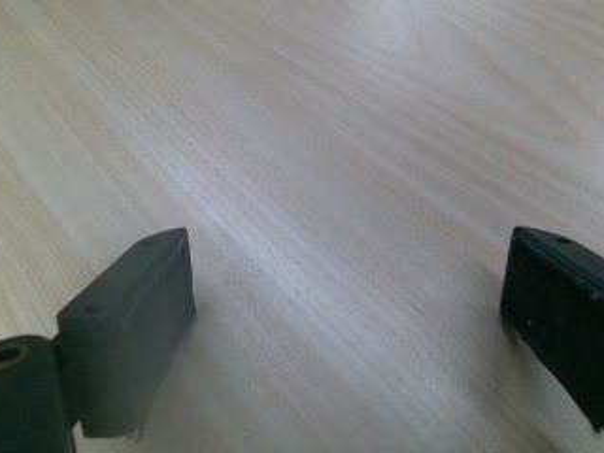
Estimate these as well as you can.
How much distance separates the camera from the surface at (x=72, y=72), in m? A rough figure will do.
roughly 0.15 m
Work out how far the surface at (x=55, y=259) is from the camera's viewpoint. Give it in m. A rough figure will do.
roughly 0.11 m
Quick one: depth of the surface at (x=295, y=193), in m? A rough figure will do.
roughly 0.12 m
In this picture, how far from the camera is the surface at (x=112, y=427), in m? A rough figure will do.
roughly 0.06 m
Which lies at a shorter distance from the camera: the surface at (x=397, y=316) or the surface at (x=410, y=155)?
the surface at (x=397, y=316)
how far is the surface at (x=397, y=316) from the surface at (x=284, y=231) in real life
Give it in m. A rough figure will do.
roughly 0.04 m
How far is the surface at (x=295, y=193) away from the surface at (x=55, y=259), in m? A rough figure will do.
roughly 0.07 m
